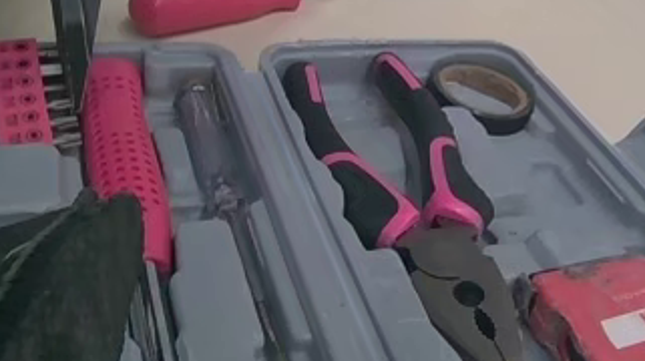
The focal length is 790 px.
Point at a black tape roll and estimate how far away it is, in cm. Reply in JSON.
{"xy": [453, 79], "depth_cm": 33.3}
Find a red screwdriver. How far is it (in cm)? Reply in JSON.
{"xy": [189, 5], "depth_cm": 33.8}
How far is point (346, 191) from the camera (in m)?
0.25
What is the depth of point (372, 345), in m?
0.20
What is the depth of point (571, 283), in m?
0.23
